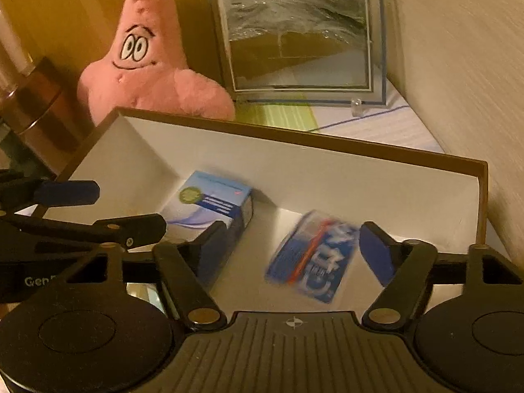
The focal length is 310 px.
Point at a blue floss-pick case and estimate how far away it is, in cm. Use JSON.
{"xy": [315, 256], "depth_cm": 23.3}
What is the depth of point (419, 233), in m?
0.234
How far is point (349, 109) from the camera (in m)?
0.376
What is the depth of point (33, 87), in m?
0.289
